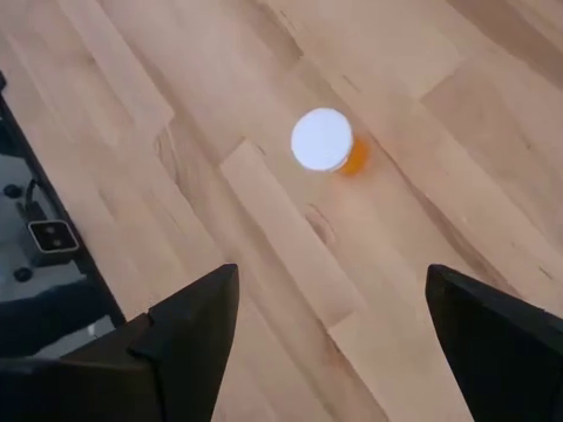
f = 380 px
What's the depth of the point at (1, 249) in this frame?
About 1866 millimeters.
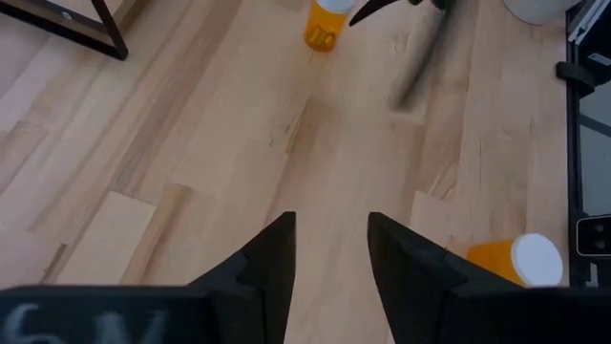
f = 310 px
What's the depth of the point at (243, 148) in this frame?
About 303 millimeters.
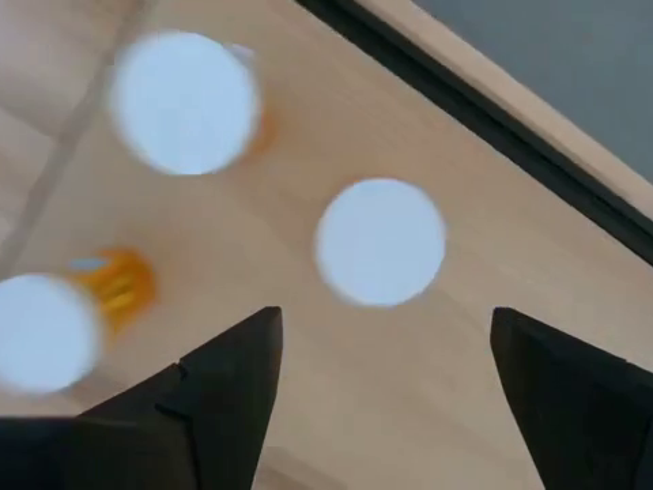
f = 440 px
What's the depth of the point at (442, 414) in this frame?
About 243 millimeters.
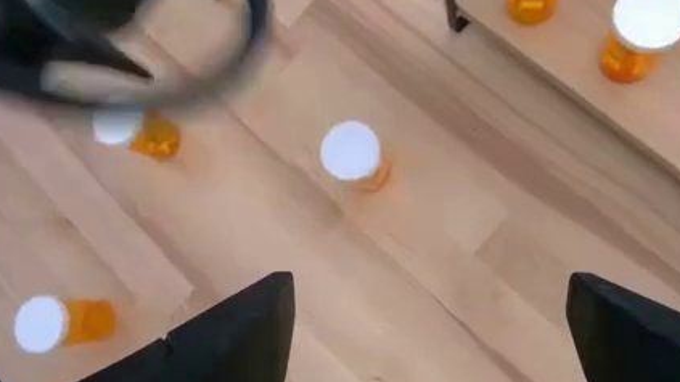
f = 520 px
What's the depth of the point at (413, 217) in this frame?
About 433 millimeters.
